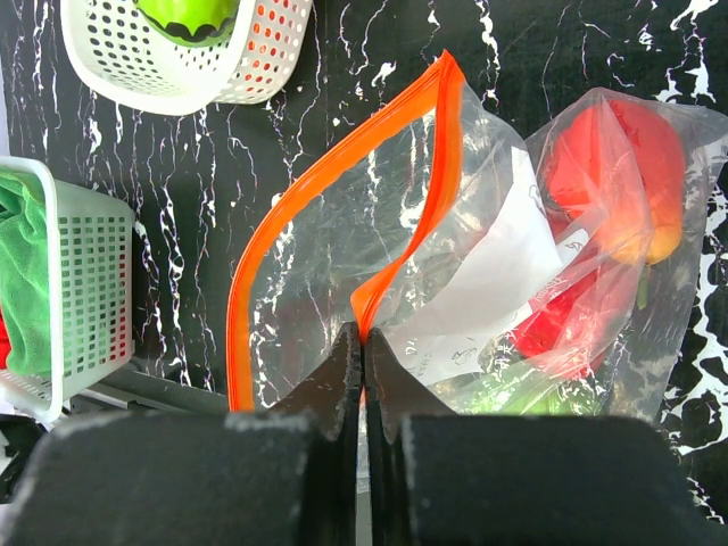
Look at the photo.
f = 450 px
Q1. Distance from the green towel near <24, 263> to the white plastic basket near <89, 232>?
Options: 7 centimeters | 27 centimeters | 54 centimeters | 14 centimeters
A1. 7 centimeters

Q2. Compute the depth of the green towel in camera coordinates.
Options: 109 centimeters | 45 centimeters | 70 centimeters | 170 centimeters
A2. 45 centimeters

